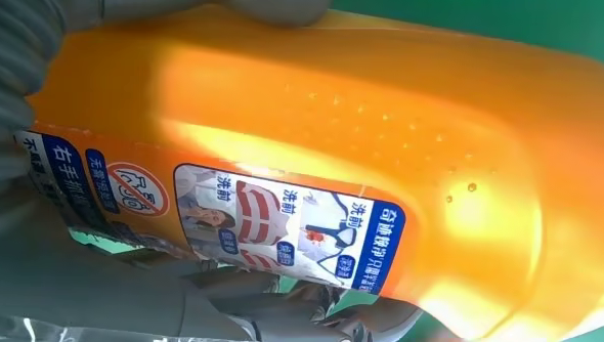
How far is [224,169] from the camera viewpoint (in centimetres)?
10.2

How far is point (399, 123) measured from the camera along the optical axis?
93 millimetres

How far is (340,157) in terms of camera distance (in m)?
0.10

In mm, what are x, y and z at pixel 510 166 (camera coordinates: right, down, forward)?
(41, -1, 88)

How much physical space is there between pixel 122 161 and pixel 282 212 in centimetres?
3.9

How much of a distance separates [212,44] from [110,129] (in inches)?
1.20

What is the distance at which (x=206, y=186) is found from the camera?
0.10 m

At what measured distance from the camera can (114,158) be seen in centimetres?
10.8

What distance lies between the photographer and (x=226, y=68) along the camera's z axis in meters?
0.10

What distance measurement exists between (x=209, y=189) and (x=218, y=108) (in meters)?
0.02

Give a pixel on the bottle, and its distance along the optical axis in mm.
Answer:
[425,169], 94 mm

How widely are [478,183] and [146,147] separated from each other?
2.84 inches

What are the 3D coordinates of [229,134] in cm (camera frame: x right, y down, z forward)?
(-1.5, -0.8, 9.9)

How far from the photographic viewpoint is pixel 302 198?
3.95 inches

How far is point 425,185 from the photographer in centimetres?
9.5
